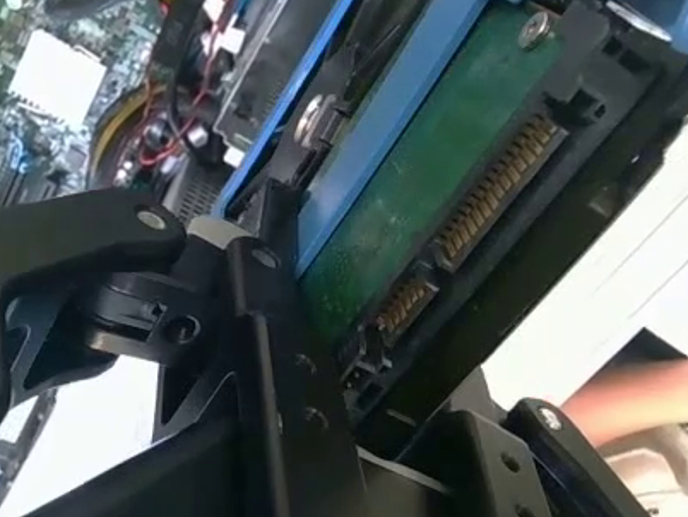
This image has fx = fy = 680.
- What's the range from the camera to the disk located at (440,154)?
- Around 0.109 m.
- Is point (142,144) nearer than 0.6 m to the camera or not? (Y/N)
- Y.
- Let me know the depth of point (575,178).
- Around 0.092 m.
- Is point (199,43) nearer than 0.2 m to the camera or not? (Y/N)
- N.
